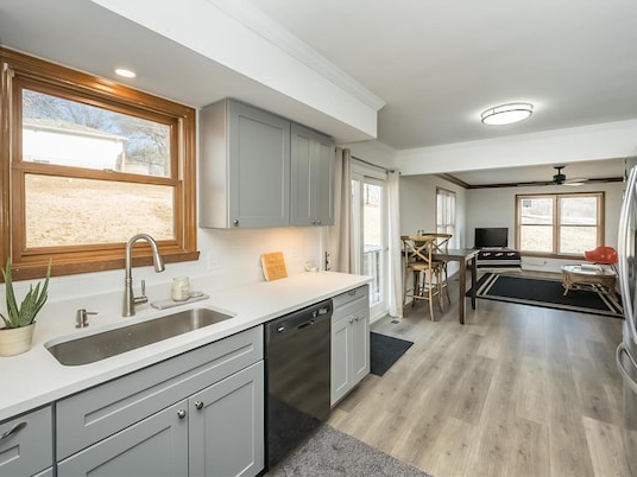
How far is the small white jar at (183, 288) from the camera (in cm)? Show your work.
Edge pixels: (182, 276), (182, 301)
Real size ≈ 14.8 cm
Size in pixels = 301 - 276 = 25 px
Focal length ≈ 300 px
Depth = focal length * real size / size in pixels = 300 * 14.8 / 25 = 177.6 cm
